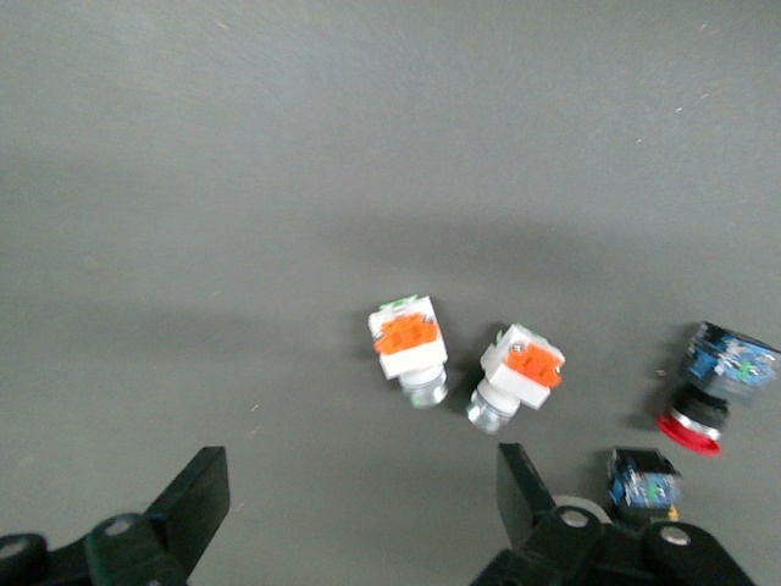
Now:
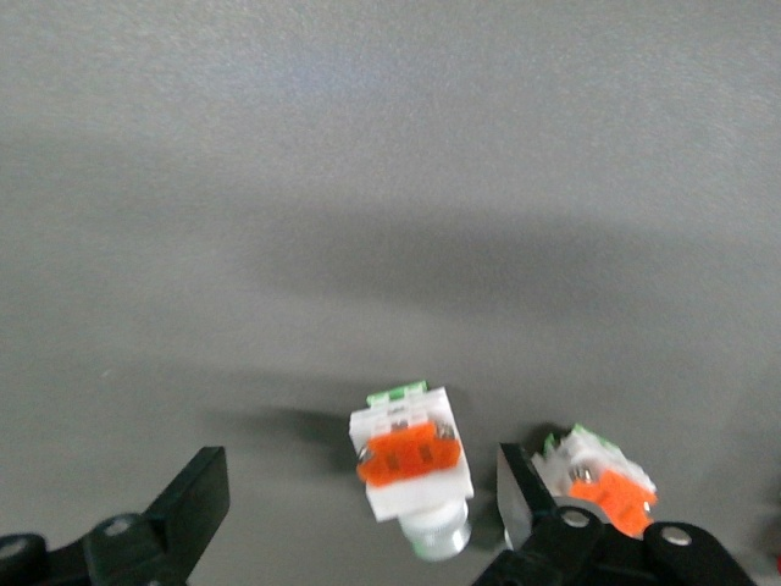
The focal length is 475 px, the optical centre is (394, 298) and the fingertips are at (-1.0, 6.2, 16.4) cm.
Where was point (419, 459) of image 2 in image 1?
[412, 336]
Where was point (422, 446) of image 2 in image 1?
[414, 328]
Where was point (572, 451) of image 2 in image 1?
[511, 336]
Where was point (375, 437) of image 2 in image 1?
[384, 324]
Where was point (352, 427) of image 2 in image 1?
[369, 321]
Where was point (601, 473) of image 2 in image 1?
[526, 346]
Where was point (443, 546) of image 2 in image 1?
[428, 396]
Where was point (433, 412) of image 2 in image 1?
[421, 309]
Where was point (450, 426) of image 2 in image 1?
[432, 317]
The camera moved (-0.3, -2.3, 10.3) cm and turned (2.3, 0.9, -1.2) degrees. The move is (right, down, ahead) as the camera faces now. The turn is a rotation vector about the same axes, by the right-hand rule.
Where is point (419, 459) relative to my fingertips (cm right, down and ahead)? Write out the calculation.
In image 1: (412, 336)
Lens distortion: small
With the camera's turn undone = (412, 336) rotated by (-2.3, -0.9, 1.2) degrees = (404, 356)
Shift in y = 356 - 459 = -103 px
Pixels from centre = 356 - 298 = 58 px
Depth = (focal length * move down - pixels from centre * move ahead) / shift = (475 * (-2.3) - 58 * 10.3) / (-103) = (-1092.5 - 597.4) / (-103) = -1689.9 / (-103) = 16.4 cm
Right of the camera = (x - centre x) * depth / focal length = (419 - 394) * 16.4 / 475 = 0.9 cm
Down from the camera = (y - centre y) * depth / focal length = (459 - 298) * 16.4 / 475 = 5.6 cm
Offset = (right, down, depth) - fingertips = (0.9, 5.6, 16.4) - (-1.0, 6.2, 16.4) = (1.9, -0.6, 0.0) cm
Would closing now pinch that exact spot? yes
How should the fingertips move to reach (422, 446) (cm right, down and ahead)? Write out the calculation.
In image 1: (414, 328)
Lens distortion: small
With the camera's turn undone = (414, 328) rotated by (-2.3, -0.9, 1.2) degrees = (406, 348)
Shift in y = 348 - 446 = -98 px
Pixels from centre = 348 - 298 = 50 px
Depth = (focal length * move down - pixels from centre * move ahead) / shift = (475 * (-2.3) - 50 * 10.3) / (-98) = (-1092.5 - 515) / (-98) = -1607.5 / (-98) = 16.4 cm
Right of the camera = (x - centre x) * depth / focal length = (422 - 394) * 16.4 / 475 = 1.0 cm
Down from the camera = (y - centre y) * depth / focal length = (446 - 298) * 16.4 / 475 = 5.1 cm
Offset = (right, down, depth) - fingertips = (1.0, 5.1, 16.4) - (-1.0, 6.2, 16.4) = (2.0, -1.1, 0.0) cm
Would closing now pinch that exact spot? maybe
